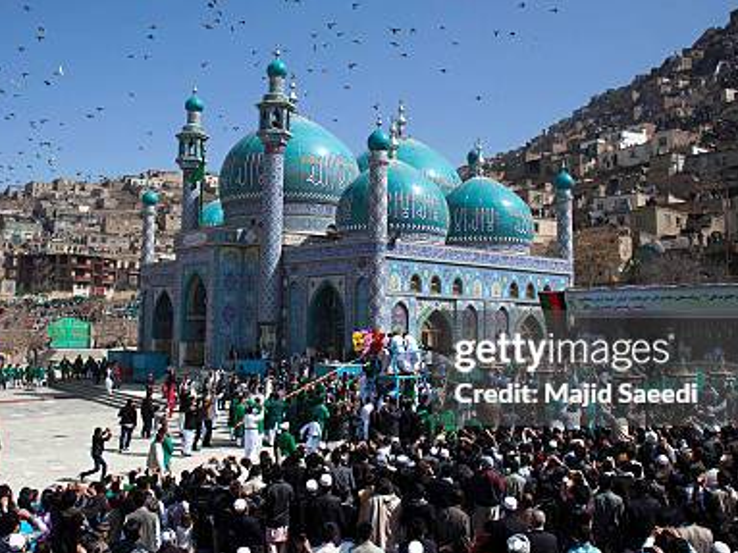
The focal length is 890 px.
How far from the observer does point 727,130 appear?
7477cm

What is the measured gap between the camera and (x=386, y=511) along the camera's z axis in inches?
328

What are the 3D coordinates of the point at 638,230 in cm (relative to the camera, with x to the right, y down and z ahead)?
(1638, -284, 5483)

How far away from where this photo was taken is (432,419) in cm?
1608

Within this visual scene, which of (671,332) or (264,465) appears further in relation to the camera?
(671,332)

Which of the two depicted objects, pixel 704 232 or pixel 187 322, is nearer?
pixel 187 322

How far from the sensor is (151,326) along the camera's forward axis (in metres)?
37.1

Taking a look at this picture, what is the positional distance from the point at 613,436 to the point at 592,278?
42190 millimetres

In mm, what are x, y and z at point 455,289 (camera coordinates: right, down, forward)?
(3042, 464, 31568)

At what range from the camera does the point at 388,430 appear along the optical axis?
16.0 meters

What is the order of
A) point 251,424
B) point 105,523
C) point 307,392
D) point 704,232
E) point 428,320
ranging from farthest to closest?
1. point 704,232
2. point 428,320
3. point 307,392
4. point 251,424
5. point 105,523

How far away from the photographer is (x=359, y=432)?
17.2 m

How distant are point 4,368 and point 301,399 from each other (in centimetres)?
1992

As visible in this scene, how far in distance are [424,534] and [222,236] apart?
980 inches

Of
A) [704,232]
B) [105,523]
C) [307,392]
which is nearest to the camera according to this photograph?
[105,523]

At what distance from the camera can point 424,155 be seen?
3928 centimetres

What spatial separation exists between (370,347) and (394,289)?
4922 mm

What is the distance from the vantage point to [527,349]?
1677cm

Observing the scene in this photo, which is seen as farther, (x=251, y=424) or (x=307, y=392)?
(x=307, y=392)

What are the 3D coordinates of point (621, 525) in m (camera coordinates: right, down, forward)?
(2.23, 2.20, 8.10)

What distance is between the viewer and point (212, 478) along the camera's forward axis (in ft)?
30.7

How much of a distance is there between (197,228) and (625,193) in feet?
141

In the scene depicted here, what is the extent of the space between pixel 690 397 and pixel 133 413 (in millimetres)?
10045
